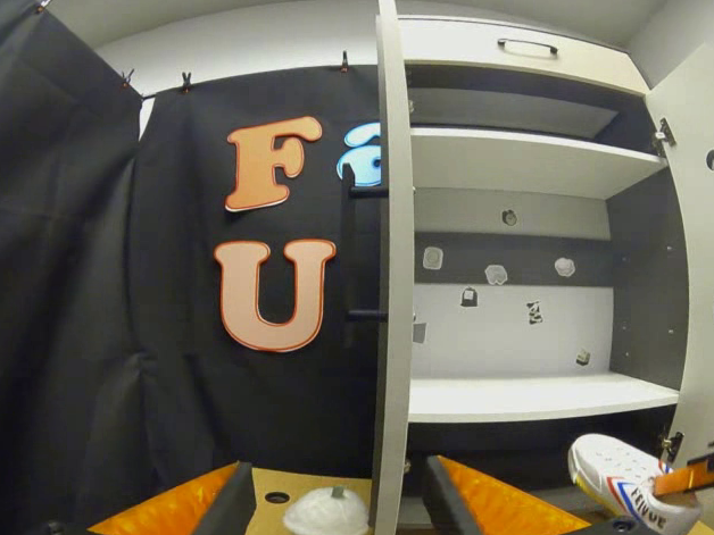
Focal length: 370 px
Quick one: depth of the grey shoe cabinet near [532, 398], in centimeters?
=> Approximately 49.2 centimetres.
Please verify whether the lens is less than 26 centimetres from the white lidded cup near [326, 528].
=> nope
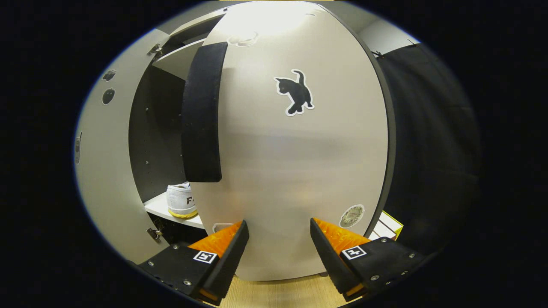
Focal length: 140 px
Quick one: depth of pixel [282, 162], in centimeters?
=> Approximately 13.5 centimetres.
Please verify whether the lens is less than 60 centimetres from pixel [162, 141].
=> yep
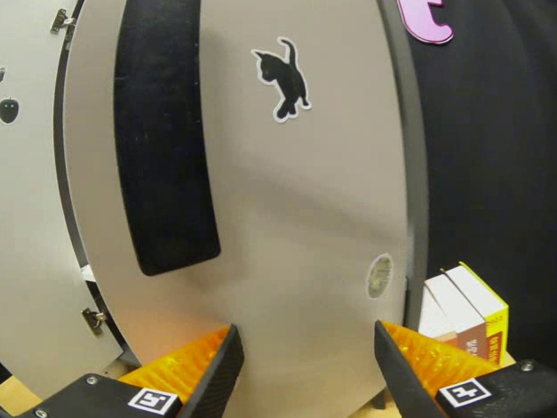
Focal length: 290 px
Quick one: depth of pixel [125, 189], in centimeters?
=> Approximately 10.9 centimetres.
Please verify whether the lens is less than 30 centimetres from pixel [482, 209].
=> nope
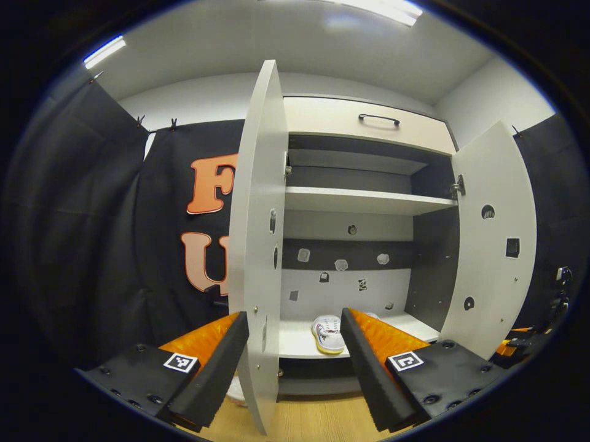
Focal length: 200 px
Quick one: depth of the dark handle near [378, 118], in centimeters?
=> Approximately 46.6 centimetres.
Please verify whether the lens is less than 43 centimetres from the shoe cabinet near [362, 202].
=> nope
